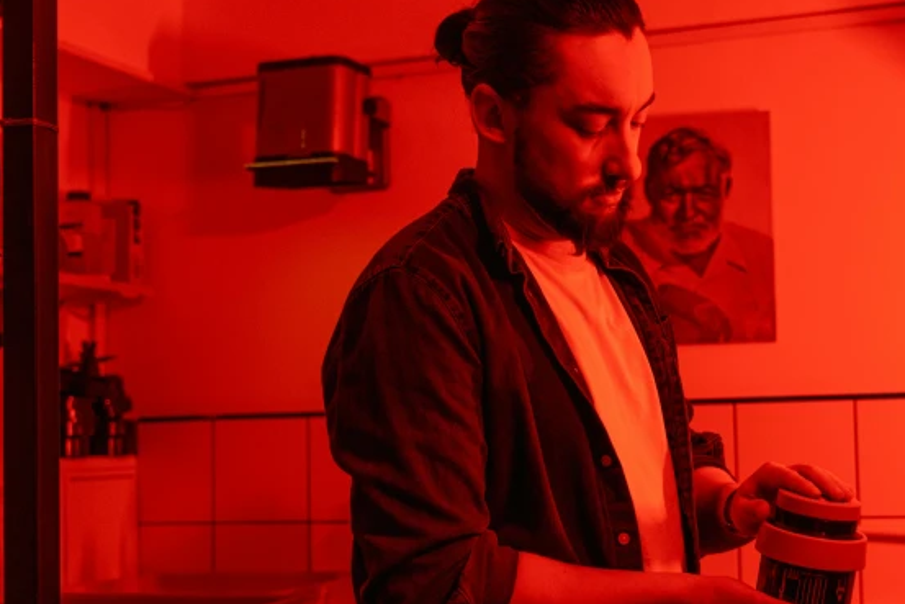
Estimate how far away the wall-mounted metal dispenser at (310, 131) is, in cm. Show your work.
Edges: (255, 122), (390, 122)
True span ≈ 25.2 cm
Span in the image = 390 - 255 = 135 px
Focal length ≈ 1140 px
Depth = focal length × true span / span in the image = 1140 × 25.2 / 135 = 212.8 cm
